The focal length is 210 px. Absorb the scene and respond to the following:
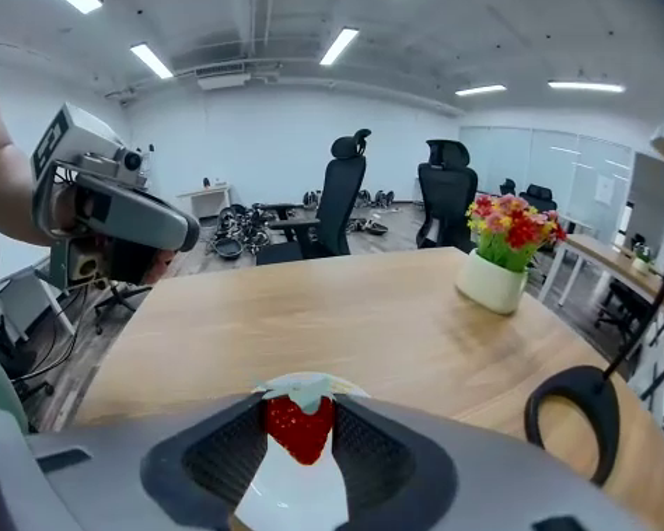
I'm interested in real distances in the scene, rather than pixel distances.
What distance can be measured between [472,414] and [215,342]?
1.070 ft

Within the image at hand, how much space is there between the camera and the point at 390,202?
5465 mm

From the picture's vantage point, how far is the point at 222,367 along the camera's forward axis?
214mm

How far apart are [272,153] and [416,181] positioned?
3736 millimetres

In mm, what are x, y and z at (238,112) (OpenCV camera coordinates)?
(-1847, -3318, 3788)

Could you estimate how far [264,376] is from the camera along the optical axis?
0.210 metres

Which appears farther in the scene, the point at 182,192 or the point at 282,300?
the point at 182,192

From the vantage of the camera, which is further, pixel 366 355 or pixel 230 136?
pixel 230 136

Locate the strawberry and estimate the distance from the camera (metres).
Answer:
[300,430], 0.078 metres

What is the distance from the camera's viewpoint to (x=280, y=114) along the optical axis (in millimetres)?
4061

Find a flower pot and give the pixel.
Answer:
(495, 285)

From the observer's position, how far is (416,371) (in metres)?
0.223

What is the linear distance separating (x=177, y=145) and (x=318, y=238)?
456.4 centimetres

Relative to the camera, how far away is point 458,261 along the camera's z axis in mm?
515

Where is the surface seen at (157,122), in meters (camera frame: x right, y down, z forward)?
(-3.580, -3.265, 3.259)

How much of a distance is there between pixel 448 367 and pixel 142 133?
19.691 ft

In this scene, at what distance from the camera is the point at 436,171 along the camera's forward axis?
129.0cm

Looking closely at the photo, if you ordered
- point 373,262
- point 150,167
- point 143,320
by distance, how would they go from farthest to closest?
point 150,167
point 373,262
point 143,320

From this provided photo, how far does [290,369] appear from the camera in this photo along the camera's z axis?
8.73 inches

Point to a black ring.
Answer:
[575, 423]
